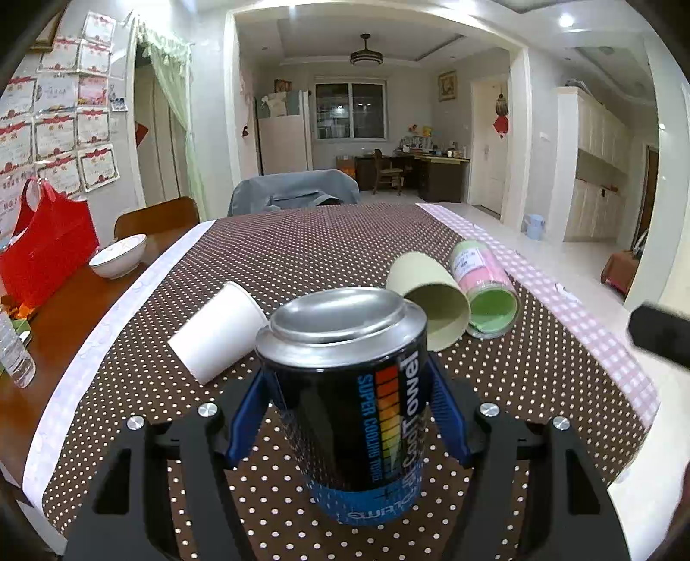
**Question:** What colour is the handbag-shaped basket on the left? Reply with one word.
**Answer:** Red

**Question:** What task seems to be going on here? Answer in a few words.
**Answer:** Gripping a container at a table

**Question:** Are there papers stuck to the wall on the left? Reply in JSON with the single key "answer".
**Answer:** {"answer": "yes"}

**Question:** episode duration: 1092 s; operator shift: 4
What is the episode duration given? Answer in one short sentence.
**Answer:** The episode duration is 1092 s.

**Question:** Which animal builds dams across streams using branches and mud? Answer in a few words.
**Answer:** The beaver

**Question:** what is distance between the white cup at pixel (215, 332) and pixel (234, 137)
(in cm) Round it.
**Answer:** 232 centimetres

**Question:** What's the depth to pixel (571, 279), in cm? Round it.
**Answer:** 174 centimetres

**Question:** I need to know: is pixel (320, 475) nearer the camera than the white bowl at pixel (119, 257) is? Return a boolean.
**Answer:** true

